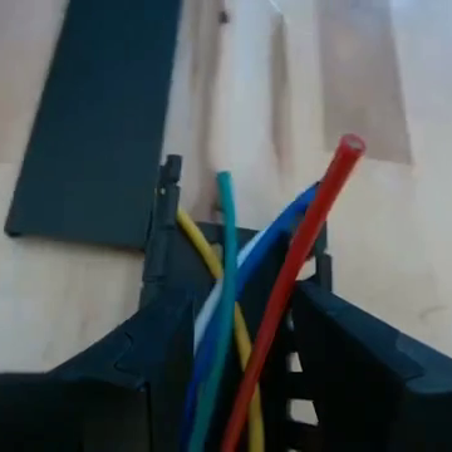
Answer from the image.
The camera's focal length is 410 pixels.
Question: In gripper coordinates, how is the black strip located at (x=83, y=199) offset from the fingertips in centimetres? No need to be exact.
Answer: Left by 6 cm; up by 2 cm; forward by 5 cm.

